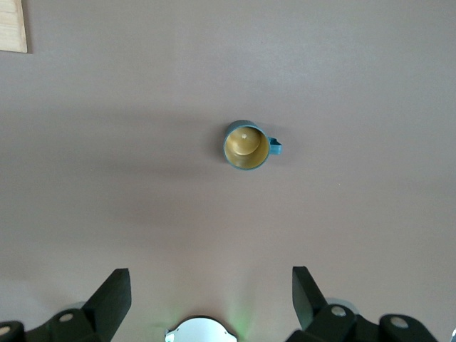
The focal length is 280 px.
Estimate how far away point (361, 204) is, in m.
0.623
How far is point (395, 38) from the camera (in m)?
0.519
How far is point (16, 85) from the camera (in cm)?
54.1
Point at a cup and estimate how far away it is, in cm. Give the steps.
Pixel: (247, 146)
Endpoints: (234, 167), (261, 129)
Apparent size = √((261 - 234)² + (167 - 129)²) = 47 px
Actual size ≈ 9.7 cm
Depth = focal length × actual size / apparent size = 280 × 9.7 / 47 = 57.8 cm
